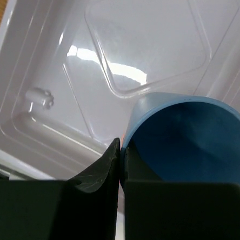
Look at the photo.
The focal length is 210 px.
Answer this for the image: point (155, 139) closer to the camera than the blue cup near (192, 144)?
No.
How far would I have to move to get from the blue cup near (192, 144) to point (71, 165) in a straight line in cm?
27.1
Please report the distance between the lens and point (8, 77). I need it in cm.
37.4
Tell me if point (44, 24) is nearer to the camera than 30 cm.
No.
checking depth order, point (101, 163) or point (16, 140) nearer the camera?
point (101, 163)
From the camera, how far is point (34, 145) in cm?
41.4
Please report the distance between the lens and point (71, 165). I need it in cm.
40.6
